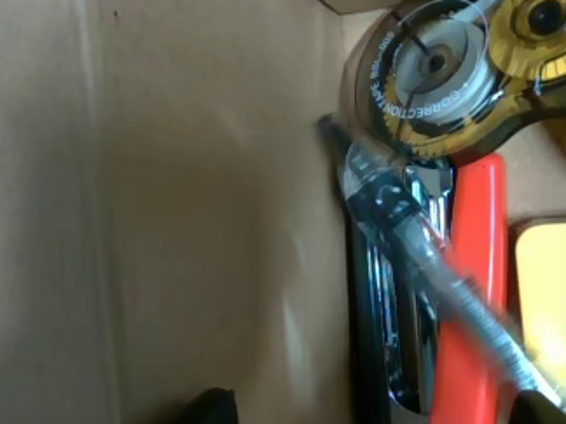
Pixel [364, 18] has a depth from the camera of sixteen centimetres.
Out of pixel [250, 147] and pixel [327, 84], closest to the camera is pixel [250, 147].
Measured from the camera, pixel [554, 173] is fourteen centimetres away.
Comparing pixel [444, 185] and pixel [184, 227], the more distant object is pixel [444, 185].
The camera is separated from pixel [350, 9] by sixteen centimetres.
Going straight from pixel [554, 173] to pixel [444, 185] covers three centimetres.
